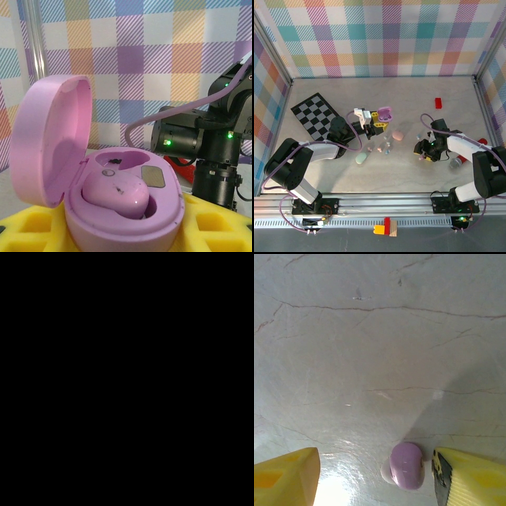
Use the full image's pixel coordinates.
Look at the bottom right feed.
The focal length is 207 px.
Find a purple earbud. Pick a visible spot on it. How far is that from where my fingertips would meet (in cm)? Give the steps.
Where the fingertips would meet: at (375, 458), depth ~ 9.3 cm
Purple earbud: at (407, 465), depth ~ 9.0 cm
Forward = object depth - fingertip depth = 9.0 - 9.3 = -0.3 cm
Right of the fingertips ~ 1.4 cm
Down from the fingertips ~ 0.2 cm
Straight-line distance = sqrt(forward**2 + right**2 + down**2) = sqrt((-0.3)**2 + 1.4**2 + 0.2**2) = 1.4 cm
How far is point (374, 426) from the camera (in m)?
0.10
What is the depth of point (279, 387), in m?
0.12
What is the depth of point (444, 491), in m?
0.08
